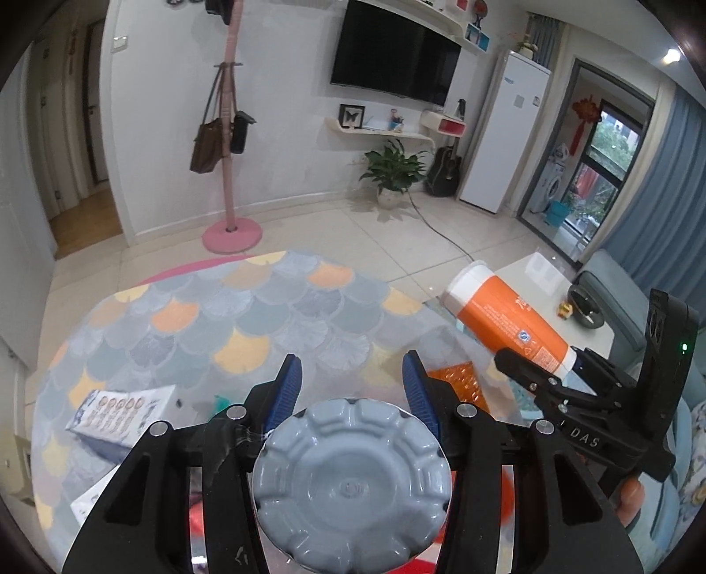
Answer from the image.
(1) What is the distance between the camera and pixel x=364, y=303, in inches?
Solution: 12.4 inches or so.
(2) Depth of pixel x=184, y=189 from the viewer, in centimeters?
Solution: Its depth is about 129.4 centimeters.
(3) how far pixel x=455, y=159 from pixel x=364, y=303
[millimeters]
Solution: It's about 2514 millimeters.
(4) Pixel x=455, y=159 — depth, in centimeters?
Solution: 224.9 centimeters, roughly.
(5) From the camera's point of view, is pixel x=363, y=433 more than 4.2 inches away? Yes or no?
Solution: no
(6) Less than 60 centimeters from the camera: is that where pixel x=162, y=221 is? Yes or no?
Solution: no
